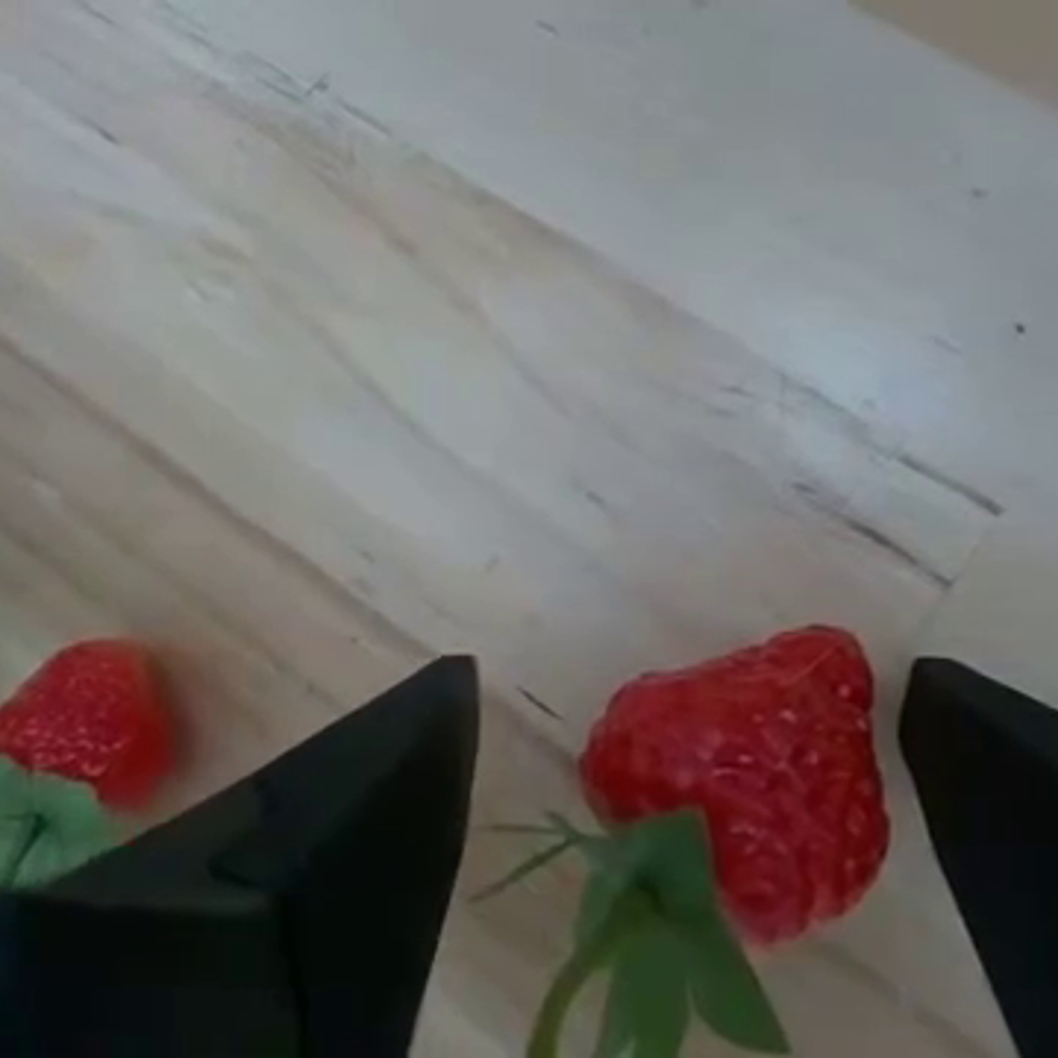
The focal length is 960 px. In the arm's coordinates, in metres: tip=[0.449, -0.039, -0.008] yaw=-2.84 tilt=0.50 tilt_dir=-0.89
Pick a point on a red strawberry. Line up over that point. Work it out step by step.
Red strawberry: pixel (739, 771)
Where the gripper would land: (701, 700)
Offset right in the picture ≈ 0.006 m
Offset up in the picture ≈ -0.005 m
Picture right, in the arm's axes = (cos(yaw), sin(yaw)) = (cos(-2.84), sin(-2.84)) = (-0.955, -0.297)
Picture up, in the arm's axes = (-sin(yaw), cos(yaw)) = (0.297, -0.955)
Move = offset right · picture right + offset up · picture up = 0.006 · (-0.955, -0.297) + (-0.005) · (0.297, -0.955) = (-0.007, 0.003) m
Goal = tip + move = (0.449, -0.039) + (-0.007, 0.003) = (0.442, -0.036) m
Length of the move = √((-0.007)² + 0.003²) = 0.008 m
Lined up before moving (within 0.02 m)? 0.008 < 0.02, so yes
